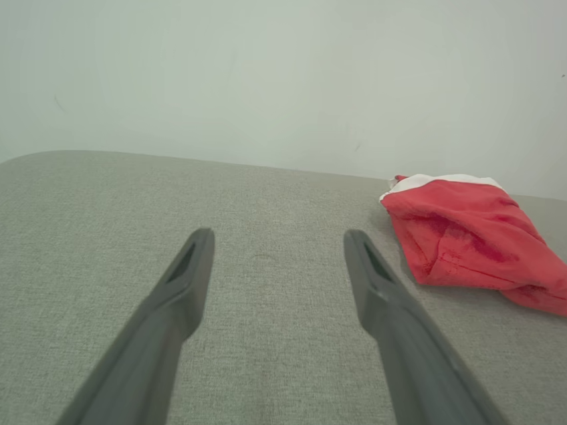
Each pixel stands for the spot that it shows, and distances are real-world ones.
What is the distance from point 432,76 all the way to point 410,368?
0.698 m

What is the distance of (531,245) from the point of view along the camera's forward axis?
0.889 ft

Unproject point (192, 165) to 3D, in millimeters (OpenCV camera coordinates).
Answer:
(-131, -68, 459)

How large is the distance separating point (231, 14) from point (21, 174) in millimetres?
414

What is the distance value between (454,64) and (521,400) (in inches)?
23.98

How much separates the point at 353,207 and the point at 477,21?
0.479 meters

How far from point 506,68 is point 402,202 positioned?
52.8cm

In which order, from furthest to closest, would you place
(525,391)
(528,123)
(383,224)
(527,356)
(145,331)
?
(528,123), (383,224), (527,356), (525,391), (145,331)

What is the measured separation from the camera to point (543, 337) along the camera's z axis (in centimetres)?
26.4

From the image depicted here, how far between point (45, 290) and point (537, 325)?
1.308ft

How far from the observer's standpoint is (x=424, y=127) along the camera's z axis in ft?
2.258

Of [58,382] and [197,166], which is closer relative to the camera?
[58,382]

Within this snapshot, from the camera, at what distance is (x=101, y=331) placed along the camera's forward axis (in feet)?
0.675

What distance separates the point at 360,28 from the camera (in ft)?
1.932

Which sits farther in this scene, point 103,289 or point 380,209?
point 380,209

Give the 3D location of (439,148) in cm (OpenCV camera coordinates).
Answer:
(33.5, -13.9, 71.3)

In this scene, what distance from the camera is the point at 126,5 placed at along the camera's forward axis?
52.9 cm

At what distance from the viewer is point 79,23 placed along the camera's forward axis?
0.530 meters

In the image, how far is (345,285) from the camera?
0.274m

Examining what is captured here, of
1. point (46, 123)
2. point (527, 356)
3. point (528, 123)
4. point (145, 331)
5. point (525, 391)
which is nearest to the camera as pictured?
point (145, 331)

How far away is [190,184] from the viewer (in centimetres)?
39.5

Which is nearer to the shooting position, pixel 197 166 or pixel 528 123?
pixel 197 166

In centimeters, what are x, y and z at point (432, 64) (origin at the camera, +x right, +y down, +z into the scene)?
(28.2, -28.1, 63.0)
